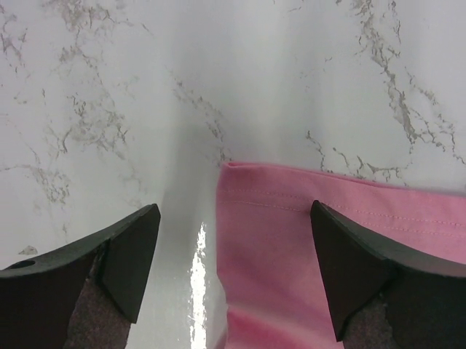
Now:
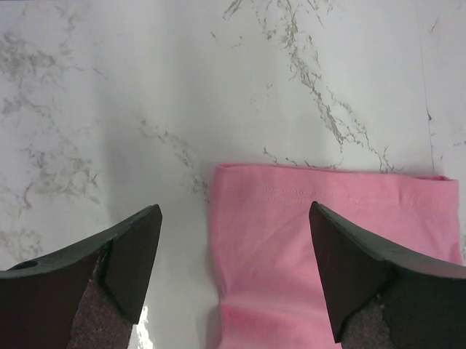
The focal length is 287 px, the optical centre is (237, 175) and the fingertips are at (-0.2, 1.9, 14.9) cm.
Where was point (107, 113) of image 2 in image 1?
[146, 70]
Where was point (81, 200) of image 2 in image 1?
[109, 153]
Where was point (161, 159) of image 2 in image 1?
[190, 126]
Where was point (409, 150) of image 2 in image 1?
out of view
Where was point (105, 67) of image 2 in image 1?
[152, 24]
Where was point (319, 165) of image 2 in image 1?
[374, 165]
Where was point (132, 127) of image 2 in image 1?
[167, 88]
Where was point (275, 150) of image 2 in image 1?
[321, 136]
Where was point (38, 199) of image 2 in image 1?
[74, 145]
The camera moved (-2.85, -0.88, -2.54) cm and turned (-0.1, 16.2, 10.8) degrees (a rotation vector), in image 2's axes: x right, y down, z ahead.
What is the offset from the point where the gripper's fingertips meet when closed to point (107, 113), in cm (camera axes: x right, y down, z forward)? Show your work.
Same point in image 1: (146, 70)
Lens distortion: small
Without the rotation = (146, 70) rotated by (0.1, -16.2, -10.8) degrees = (23, 83)
Parallax in x = 23 - 107 = -84 px
Pixels from centre = 23 - 237 = -214 px
Depth = (focal length * move right - pixels from centre * move ahead) / parallax = (287 * (-2.85) - (-214) * (-2.54)) / (-84) = (-817.95 - 543.56) / (-84) = -1361.51 / (-84) = 16.2 cm
Right of the camera = (x - centre x) * depth / focal length = (107 - 237) * 16.2 / 287 = -7.3 cm
Down from the camera = (y - centre y) * depth / focal length = (113 - 175) * 16.2 / 287 = -3.5 cm
From the fingertips = (right, down, depth) - fingertips = (-7.3, -3.5, 16.2) - (-0.2, 1.9, 14.9) = (-7.1, -5.4, 1.3) cm
Between the fingers? no
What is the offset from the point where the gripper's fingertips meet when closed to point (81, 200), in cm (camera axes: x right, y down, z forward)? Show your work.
Same point in image 1: (109, 153)
Lens distortion: small
Without the rotation = (109, 153) rotated by (0.1, -16.2, -10.8) degrees = (-8, 186)
Parallax in x = -8 - 81 = -89 px
Pixels from centre = -8 - 237 = -245 px
Depth = (focal length * move right - pixels from centre * move ahead) / parallax = (287 * (-2.85) - (-245) * (-2.54)) / (-89) = (-817.95 - 622.3) / (-89) = -1440.25 / (-89) = 16.2 cm
Right of the camera = (x - centre x) * depth / focal length = (81 - 237) * 16.2 / 287 = -8.8 cm
Down from the camera = (y - centre y) * depth / focal length = (200 - 175) * 16.2 / 287 = 1.4 cm
From the fingertips = (right, down, depth) - fingertips = (-8.8, 1.4, 16.2) - (-0.2, 1.9, 14.9) = (-8.6, -0.5, 1.3) cm
Between the fingers? no
